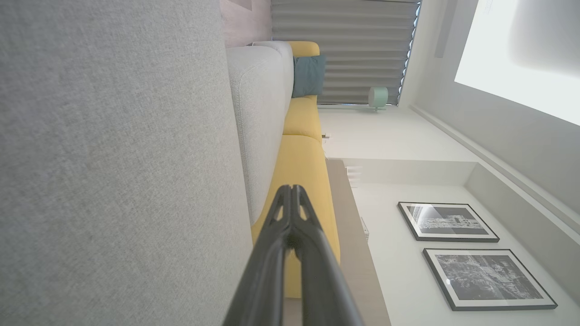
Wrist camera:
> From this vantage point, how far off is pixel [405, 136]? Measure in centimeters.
Roughly 258 cm.
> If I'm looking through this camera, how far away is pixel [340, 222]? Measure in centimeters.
Roughly 136 cm.
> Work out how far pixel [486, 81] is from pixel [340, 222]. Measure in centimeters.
Roughly 239 cm.
